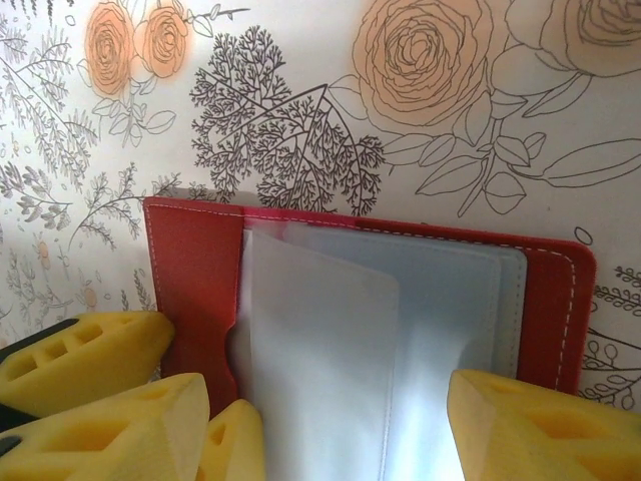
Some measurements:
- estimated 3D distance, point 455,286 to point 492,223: 1.8 centimeters.
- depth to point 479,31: 9.1 centimeters.
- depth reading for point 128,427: 6.8 centimeters.
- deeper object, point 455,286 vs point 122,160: Point 122,160.
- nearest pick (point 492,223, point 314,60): Point 492,223.
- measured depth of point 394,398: 11.2 centimeters.
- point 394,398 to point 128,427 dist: 7.1 centimeters.
